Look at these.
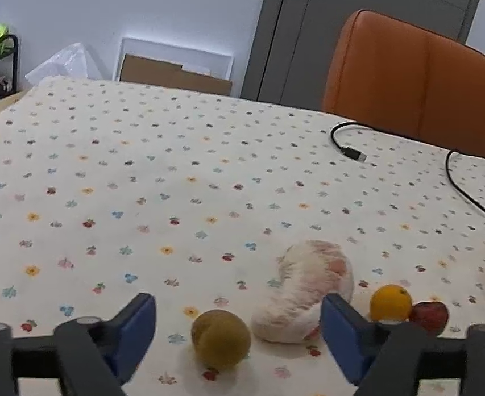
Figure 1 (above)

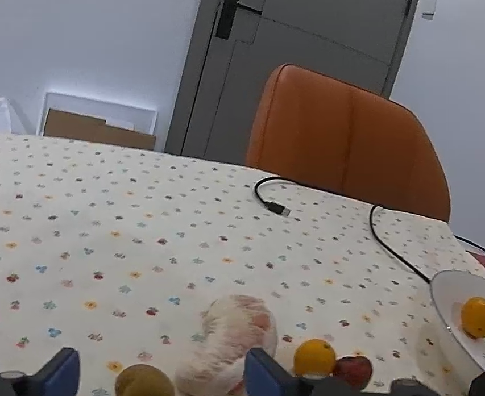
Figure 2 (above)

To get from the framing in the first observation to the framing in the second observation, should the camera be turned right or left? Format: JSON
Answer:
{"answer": "right"}
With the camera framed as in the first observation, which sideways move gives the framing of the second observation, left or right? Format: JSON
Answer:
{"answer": "right"}
